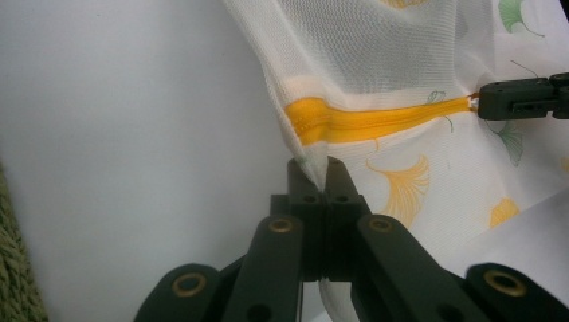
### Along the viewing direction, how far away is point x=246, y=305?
Roughly 5.1 cm.

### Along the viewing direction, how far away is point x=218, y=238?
Roughly 15.3 cm.

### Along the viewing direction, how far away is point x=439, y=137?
Roughly 22.0 cm.

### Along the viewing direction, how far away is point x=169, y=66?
Roughly 15.6 cm.

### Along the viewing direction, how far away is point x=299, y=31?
Roughly 14.1 cm.

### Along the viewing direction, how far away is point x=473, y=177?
Roughly 23.1 cm.

